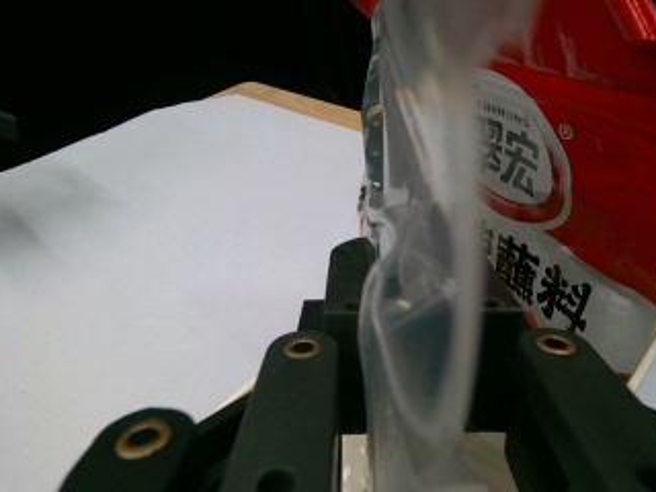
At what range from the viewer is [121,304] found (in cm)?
37.1

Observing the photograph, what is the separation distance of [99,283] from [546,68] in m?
0.385

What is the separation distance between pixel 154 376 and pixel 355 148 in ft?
1.051

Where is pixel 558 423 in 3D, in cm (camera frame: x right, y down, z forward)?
(2.9, 2.2, 5.4)

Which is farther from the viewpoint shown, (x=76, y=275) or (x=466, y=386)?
(x=76, y=275)

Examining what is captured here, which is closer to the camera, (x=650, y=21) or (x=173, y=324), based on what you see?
(x=650, y=21)

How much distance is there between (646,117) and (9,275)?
0.487 meters

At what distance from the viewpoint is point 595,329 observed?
0.158 metres

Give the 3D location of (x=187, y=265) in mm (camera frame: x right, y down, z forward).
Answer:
(-120, 17, 396)

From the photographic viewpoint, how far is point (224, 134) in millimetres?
590

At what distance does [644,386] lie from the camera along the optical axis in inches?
9.73

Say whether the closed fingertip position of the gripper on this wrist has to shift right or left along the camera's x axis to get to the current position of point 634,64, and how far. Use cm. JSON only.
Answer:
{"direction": "right", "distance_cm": 5.5}

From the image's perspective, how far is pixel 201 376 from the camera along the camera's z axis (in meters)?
0.304

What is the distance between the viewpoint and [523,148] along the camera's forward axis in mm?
159

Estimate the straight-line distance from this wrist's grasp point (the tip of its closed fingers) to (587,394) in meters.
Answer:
0.059

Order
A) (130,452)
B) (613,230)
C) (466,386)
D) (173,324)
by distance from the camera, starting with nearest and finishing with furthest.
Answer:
(130,452)
(466,386)
(613,230)
(173,324)

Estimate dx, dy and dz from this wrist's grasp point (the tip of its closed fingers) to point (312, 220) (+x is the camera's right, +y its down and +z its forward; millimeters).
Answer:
(-32, -31, 309)

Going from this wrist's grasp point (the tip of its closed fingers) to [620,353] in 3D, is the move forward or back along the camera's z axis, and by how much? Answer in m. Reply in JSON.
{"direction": "forward", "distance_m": 0.042}

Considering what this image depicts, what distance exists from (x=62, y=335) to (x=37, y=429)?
80 millimetres

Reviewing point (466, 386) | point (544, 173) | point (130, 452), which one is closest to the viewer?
point (130, 452)

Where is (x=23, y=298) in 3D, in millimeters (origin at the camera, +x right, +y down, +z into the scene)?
(-256, 44, 396)

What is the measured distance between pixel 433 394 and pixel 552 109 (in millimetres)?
106

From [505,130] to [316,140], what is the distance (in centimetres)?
39.5

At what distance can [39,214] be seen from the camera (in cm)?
49.8

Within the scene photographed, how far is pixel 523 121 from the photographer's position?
15.2 cm

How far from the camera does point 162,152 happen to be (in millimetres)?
575

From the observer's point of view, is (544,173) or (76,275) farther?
(76,275)
